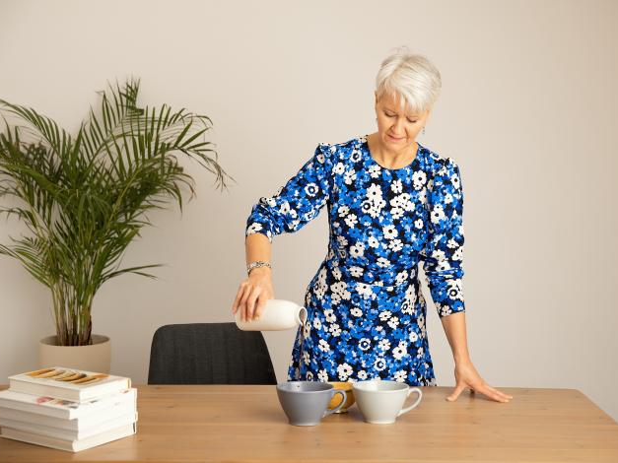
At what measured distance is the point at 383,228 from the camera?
214 cm

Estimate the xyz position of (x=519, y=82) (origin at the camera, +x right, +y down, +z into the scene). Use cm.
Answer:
(105, -74, 374)

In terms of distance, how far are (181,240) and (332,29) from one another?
131 cm

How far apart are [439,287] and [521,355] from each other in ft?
6.34

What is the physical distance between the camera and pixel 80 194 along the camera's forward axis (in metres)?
3.33

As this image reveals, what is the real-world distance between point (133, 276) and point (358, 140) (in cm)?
206

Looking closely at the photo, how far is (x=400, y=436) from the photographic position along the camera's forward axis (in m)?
1.57

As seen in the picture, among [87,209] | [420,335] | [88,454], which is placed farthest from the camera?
[87,209]

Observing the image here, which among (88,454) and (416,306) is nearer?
(88,454)

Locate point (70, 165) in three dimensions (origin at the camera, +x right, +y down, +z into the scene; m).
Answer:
(-1.08, -0.30, 3.42)

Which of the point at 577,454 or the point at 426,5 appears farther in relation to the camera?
the point at 426,5

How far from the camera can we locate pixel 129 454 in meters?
1.45

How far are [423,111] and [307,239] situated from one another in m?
1.86

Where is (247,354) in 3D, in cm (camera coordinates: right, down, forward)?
(-22, 44, 270)

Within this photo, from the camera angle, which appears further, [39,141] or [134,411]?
[39,141]

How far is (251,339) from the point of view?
271 cm

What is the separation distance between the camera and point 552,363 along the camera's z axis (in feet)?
12.6

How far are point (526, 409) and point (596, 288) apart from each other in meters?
2.18

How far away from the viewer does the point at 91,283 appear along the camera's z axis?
3.40m

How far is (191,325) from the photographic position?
2656 mm

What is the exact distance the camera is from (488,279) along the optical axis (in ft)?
12.5

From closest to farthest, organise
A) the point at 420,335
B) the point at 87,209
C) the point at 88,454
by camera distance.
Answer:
the point at 88,454, the point at 420,335, the point at 87,209

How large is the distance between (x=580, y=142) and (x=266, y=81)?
159 cm
